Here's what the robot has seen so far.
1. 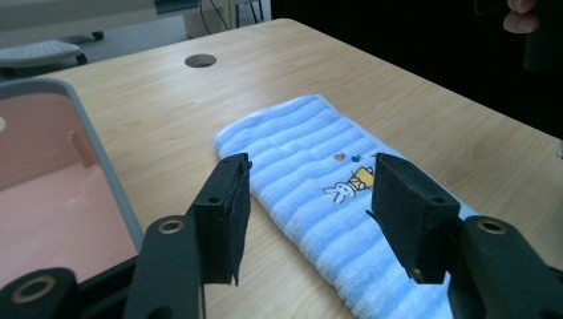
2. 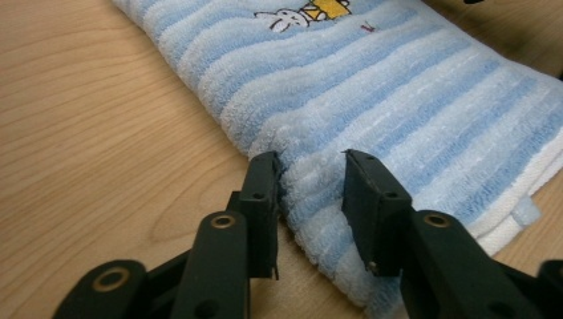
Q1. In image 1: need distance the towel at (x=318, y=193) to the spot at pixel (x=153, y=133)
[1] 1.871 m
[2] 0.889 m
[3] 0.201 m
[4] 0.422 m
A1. 3

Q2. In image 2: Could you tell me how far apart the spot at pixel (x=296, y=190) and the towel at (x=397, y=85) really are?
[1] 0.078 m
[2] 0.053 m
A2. 1

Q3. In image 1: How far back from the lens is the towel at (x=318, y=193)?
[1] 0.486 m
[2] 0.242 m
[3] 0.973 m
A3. 2

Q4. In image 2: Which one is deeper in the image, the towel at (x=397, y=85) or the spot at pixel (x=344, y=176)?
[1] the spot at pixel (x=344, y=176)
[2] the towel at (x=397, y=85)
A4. 2

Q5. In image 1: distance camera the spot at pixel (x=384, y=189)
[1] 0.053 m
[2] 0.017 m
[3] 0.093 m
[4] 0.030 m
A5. 3

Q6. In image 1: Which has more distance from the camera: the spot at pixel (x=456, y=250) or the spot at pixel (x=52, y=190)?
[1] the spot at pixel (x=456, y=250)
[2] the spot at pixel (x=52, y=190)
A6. 2

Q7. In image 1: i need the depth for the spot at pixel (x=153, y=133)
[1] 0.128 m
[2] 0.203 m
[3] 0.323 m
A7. 3

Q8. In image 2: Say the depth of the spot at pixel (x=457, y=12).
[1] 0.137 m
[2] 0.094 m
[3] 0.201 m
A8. 3

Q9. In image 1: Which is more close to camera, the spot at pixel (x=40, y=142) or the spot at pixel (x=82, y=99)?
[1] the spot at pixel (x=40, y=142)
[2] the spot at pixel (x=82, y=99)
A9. 1

